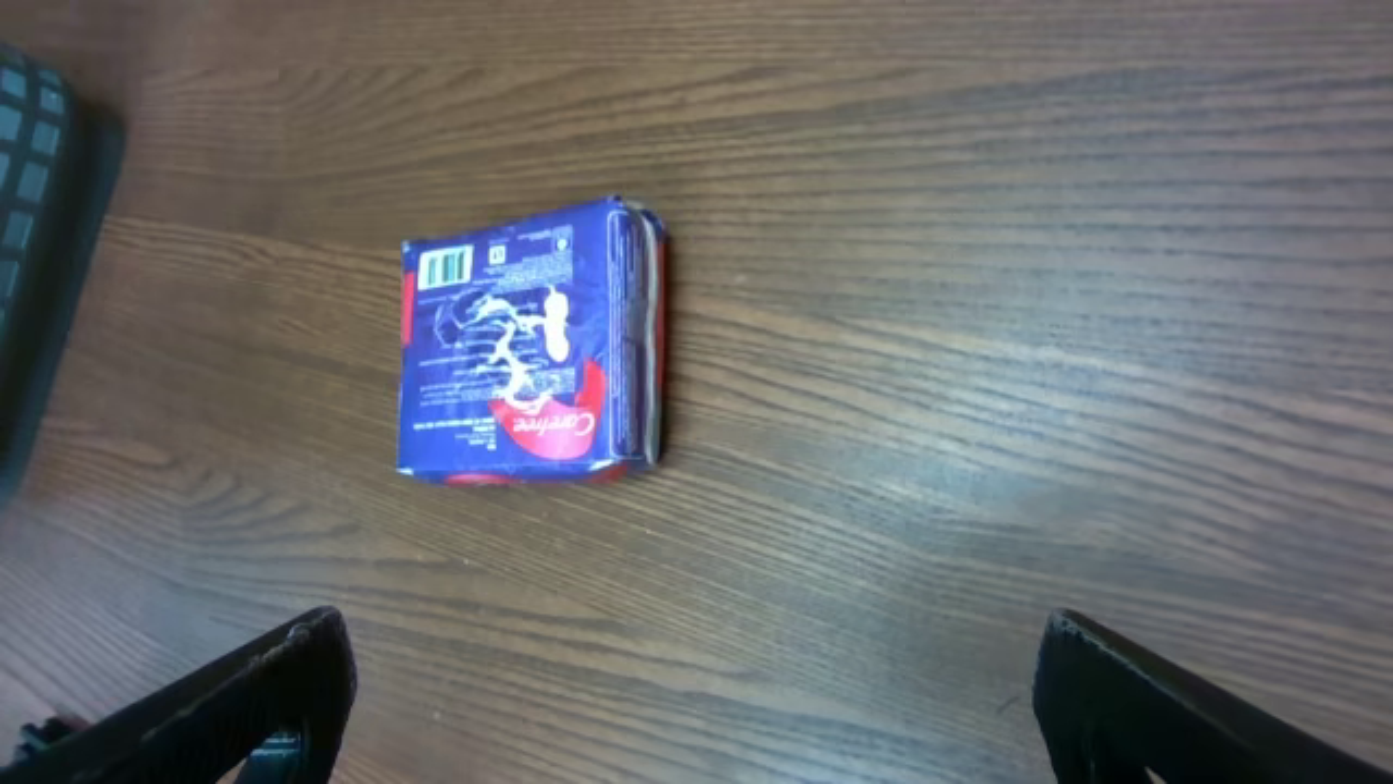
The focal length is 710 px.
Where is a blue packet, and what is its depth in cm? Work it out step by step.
Position in the image: (529, 403)
Edge pixels: (528, 479), (534, 216)
Size in the image = √((534 - 528)² + (479 - 216)²) = 263 px
True size ≈ 11.9 cm
Depth = focal length × true size / size in the image = 710 × 11.9 / 263 = 32.1 cm
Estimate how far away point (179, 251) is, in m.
0.52
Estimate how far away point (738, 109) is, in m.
0.35
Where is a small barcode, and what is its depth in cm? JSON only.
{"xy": [447, 264], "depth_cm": 33.7}
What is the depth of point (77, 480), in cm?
53.3
